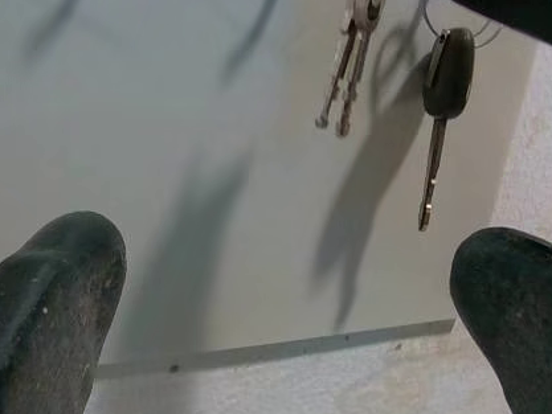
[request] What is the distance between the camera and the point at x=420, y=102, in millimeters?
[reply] Close to 224 mm.
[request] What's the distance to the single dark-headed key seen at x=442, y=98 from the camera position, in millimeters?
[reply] That's 202 mm.
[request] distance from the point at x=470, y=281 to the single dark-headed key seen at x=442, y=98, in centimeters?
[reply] The distance is about 12.0 cm.
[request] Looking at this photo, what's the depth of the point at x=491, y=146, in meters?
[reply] The camera is 0.250 m from the point at x=491, y=146.
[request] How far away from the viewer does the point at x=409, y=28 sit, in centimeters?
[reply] Roughly 21.0 cm from the viewpoint.
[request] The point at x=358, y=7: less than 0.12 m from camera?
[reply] no
